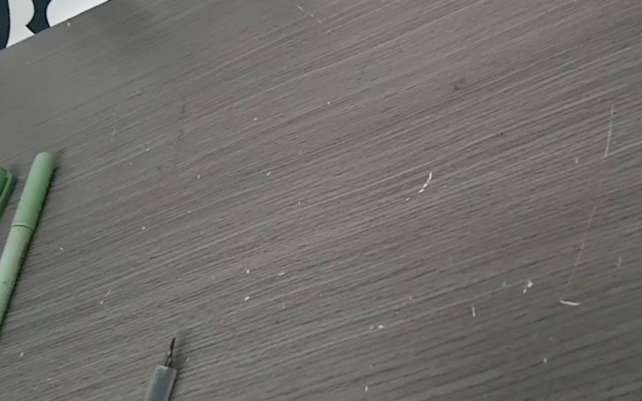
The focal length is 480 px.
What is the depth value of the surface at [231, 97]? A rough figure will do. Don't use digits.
three hundred fifty-six millimetres
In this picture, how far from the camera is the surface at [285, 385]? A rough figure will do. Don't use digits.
two hundred thirty-seven millimetres
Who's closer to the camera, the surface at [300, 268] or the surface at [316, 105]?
the surface at [300, 268]
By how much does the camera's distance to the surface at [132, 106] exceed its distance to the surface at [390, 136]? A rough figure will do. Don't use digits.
one hundred thirty-three millimetres
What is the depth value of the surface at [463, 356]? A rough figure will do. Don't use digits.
two hundred two millimetres
